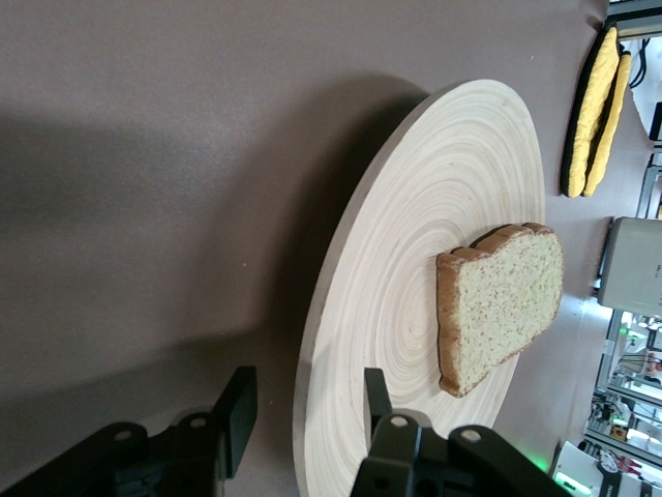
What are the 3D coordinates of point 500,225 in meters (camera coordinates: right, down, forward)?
(0.138, -0.023, 0.333)

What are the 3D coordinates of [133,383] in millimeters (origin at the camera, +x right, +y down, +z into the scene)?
(-75, 49, 148)

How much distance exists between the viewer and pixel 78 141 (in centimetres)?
12.1

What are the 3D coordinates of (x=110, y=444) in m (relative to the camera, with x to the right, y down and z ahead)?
(-0.058, 0.050, 0.104)

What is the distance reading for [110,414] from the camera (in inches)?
5.64

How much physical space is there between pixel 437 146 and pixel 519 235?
0.137 meters

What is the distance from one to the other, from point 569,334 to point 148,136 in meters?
0.997

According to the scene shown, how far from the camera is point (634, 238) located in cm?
102.7

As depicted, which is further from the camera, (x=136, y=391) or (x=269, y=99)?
(x=269, y=99)

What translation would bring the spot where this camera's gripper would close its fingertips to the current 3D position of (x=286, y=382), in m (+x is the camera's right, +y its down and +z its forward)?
(-0.015, 0.007, 0.048)

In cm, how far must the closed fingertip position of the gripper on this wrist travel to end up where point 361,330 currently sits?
6.6

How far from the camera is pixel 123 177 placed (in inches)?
5.21

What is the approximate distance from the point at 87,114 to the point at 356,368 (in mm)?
172

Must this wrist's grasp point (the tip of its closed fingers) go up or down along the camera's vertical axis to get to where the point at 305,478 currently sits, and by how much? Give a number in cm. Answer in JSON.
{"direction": "down", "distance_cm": 3.2}

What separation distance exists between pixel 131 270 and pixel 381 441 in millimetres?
100

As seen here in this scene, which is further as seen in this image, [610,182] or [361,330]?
[610,182]

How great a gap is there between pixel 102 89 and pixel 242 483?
18.8 centimetres

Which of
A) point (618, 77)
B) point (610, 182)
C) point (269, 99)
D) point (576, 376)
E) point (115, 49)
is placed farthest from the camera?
point (576, 376)

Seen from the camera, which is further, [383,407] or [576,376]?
[576,376]

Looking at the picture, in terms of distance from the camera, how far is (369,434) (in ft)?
0.461

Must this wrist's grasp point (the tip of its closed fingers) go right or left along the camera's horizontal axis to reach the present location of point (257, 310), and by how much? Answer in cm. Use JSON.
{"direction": "left", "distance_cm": 2.6}

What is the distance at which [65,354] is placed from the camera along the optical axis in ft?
0.423

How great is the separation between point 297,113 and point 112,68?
8.0 centimetres

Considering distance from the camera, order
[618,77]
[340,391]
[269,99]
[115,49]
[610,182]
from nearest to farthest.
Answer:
[115,49] → [269,99] → [340,391] → [618,77] → [610,182]

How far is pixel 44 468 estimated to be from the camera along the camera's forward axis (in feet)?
0.310

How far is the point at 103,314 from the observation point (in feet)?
0.446

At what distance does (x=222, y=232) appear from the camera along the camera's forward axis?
165 millimetres
